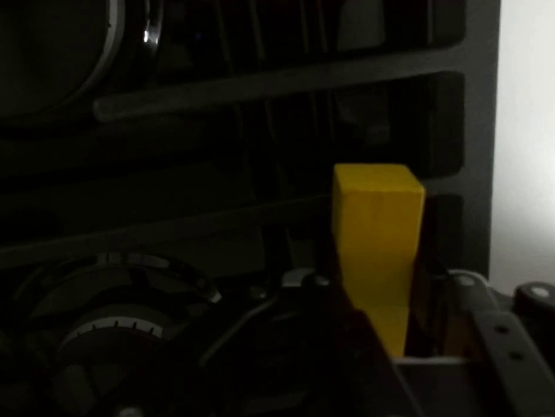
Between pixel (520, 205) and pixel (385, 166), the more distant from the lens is pixel (520, 205).
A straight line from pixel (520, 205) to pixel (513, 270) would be 2 inches long.
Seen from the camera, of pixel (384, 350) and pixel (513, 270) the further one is pixel (513, 270).
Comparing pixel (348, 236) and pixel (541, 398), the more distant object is pixel (348, 236).
